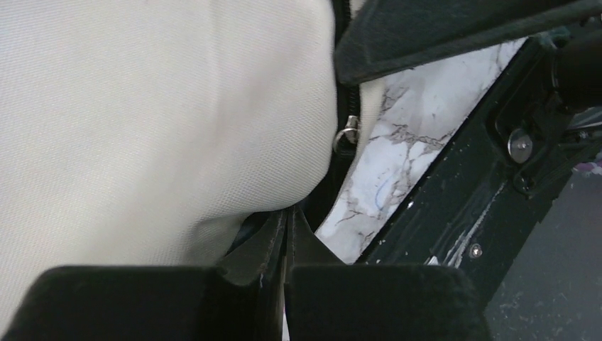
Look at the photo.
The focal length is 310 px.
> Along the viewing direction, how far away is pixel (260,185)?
5.0 inches
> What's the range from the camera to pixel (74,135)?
5.1 inches
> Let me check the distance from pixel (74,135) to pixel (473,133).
10.4 inches
